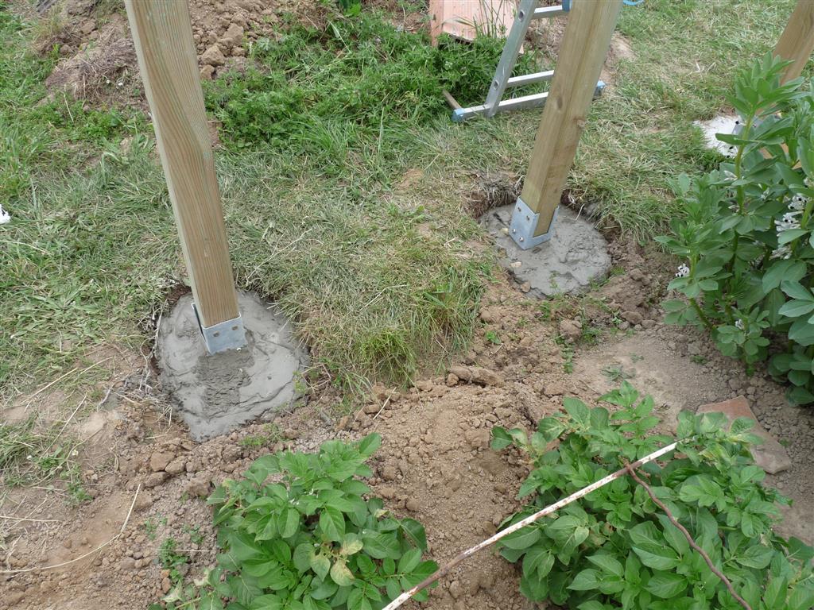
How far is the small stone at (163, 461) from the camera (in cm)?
227.0
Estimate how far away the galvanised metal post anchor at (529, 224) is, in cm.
311.5
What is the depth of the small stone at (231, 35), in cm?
387.5
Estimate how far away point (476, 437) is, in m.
2.24
